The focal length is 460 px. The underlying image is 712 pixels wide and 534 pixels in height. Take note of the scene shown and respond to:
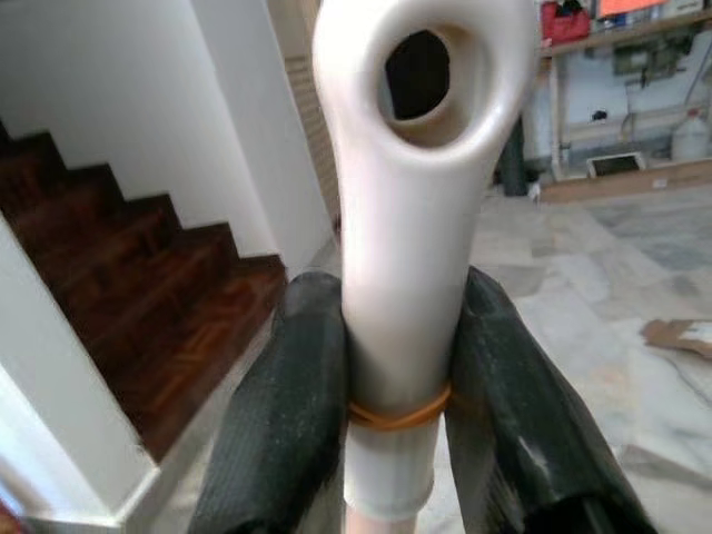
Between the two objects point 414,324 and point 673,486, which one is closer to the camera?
point 414,324

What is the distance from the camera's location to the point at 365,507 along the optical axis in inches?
3.99

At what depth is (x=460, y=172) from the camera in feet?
0.202

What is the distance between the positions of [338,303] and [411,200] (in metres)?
0.024

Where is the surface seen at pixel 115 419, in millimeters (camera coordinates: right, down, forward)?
(-522, 331, 980)

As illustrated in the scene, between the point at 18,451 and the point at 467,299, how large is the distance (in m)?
1.148

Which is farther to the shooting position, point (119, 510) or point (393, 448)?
point (119, 510)

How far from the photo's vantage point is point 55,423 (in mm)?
868

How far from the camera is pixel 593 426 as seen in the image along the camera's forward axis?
76 millimetres

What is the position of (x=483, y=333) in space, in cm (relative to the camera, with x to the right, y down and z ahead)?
(2.0, 1.0, 7.2)

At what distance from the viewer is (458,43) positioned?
6.0cm

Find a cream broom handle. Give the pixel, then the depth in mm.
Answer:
(409, 223), 63 mm

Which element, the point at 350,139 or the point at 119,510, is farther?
the point at 119,510

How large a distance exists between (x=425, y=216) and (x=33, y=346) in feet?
3.290

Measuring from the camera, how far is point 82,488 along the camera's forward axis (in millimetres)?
929

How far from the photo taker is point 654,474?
87.6 centimetres

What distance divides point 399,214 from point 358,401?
36 mm

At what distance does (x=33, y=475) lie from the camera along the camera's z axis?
3.121 feet

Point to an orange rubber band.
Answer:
[393, 423]
